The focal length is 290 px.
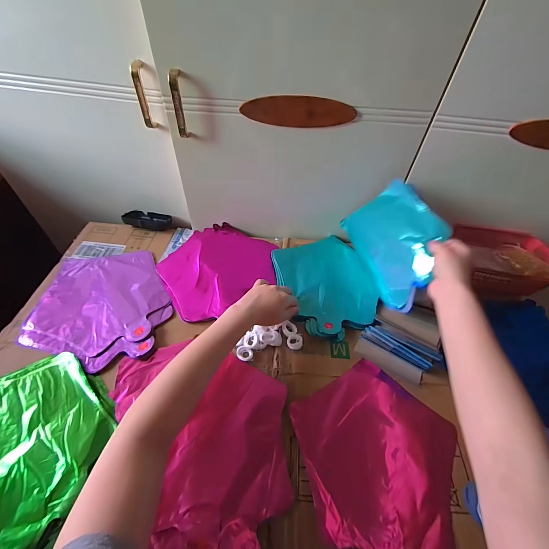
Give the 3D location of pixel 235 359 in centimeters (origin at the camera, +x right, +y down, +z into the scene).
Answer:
(-6.5, 14.3, 49.0)

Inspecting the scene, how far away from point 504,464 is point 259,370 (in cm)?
32.1

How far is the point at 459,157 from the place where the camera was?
2.902 feet

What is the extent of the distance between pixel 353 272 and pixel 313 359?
216 mm

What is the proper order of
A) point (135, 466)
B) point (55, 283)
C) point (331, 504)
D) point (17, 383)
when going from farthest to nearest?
point (55, 283)
point (17, 383)
point (331, 504)
point (135, 466)

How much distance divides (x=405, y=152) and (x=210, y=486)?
671 millimetres

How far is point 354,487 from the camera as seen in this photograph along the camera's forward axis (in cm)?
39.7

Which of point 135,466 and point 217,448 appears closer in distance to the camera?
point 135,466

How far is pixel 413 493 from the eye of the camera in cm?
39.6

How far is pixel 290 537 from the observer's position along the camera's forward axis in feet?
1.19

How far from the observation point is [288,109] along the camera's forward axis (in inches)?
19.15

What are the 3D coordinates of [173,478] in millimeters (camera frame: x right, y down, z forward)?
(-133, 268, 382)

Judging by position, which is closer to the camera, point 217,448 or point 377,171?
point 217,448

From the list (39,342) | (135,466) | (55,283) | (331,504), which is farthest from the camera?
(55,283)

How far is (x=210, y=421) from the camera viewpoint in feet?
1.41

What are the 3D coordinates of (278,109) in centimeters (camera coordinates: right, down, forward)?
(0.7, -27.7, 48.9)

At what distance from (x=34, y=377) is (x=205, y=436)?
0.28 meters

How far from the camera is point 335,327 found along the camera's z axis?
0.53 metres

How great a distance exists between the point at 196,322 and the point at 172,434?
0.22 metres

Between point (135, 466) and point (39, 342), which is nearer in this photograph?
point (135, 466)

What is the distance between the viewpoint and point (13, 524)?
0.35m

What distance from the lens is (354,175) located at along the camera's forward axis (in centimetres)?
65.9

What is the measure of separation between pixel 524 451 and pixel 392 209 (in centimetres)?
40.9
